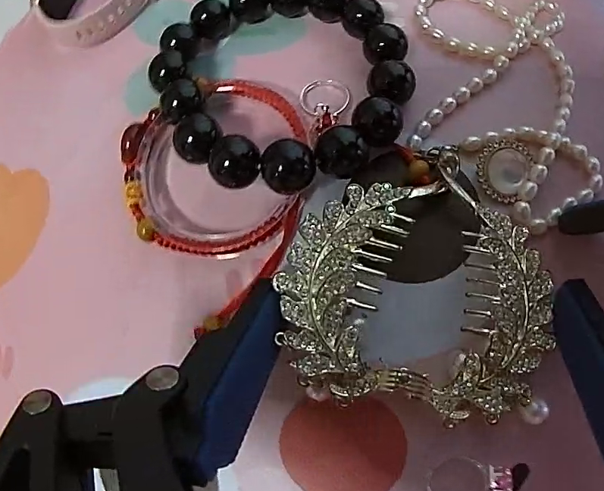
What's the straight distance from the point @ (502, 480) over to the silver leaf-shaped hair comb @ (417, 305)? 56 mm
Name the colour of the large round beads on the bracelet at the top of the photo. Shiny black
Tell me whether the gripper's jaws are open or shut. The gripper's jaws are open.
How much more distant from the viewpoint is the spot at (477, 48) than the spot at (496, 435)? 29 mm
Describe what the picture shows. A gripper with dark blue pads is positioned around a sparkly leaf-patterned hair comb, with beaded bracelets and a pearl necklace lying nearby on a pink patterned surface.
